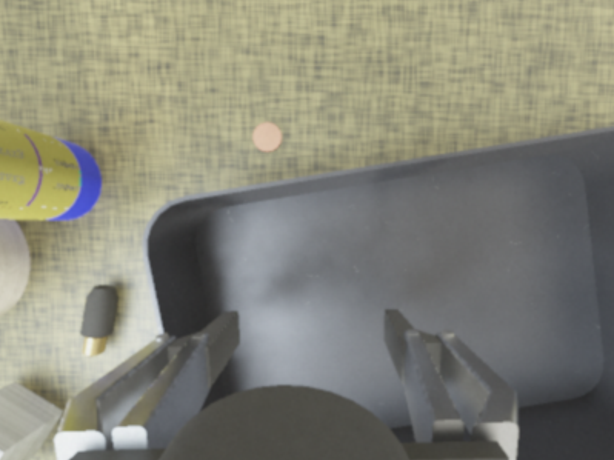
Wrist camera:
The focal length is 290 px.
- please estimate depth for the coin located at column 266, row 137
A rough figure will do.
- 7 inches
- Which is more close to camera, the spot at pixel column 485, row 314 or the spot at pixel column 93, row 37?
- the spot at pixel column 485, row 314
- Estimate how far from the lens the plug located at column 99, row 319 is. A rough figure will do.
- 7 inches
